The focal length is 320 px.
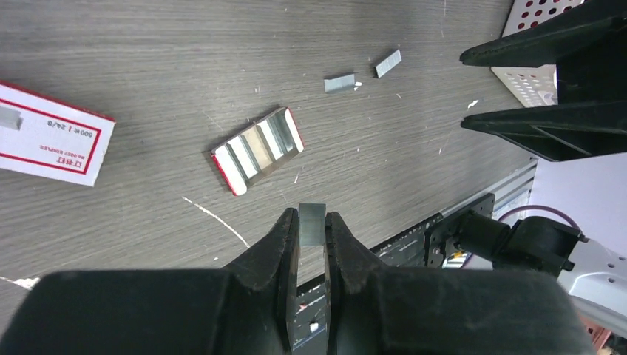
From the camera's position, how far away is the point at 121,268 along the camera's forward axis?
21.6 centimetres

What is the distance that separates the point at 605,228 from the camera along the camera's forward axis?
62.2 centimetres

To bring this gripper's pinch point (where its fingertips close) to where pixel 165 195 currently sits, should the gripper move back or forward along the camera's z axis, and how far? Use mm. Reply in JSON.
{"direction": "forward", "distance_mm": 69}

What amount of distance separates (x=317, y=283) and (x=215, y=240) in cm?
13.9

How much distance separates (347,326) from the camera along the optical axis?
0.178ft

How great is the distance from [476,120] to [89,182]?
23.1 cm

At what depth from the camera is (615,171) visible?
0.589m

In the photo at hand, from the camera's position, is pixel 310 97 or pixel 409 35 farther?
pixel 409 35

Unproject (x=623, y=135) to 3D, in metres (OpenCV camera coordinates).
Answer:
(0.178, -0.025, 0.181)

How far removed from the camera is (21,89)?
152mm

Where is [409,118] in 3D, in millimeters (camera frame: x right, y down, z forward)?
(110, -70, 364)

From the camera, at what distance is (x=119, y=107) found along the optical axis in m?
0.187

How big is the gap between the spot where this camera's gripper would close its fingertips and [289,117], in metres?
0.122

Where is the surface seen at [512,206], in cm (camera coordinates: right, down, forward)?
(42.0, 5.7, 66.9)

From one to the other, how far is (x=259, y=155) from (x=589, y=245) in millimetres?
428

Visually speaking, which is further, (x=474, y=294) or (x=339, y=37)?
(x=339, y=37)

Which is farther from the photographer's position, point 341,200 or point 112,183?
point 341,200

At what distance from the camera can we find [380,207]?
377 mm

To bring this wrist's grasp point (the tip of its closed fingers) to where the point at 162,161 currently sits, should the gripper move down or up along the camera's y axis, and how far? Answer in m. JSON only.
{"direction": "up", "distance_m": 0.030}

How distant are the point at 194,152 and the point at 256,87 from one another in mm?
67

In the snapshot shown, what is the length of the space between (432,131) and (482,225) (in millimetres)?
187

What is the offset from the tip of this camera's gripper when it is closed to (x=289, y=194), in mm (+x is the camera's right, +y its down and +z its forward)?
(-19, -4, 137)

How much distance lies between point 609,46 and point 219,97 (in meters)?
0.249

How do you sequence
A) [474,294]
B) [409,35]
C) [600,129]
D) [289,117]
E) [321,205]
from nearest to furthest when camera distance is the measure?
[474,294] → [321,205] → [600,129] → [289,117] → [409,35]

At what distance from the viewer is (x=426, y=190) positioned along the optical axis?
0.432 metres

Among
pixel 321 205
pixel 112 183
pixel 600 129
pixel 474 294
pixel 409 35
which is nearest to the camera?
pixel 474 294

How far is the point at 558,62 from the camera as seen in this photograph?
218mm
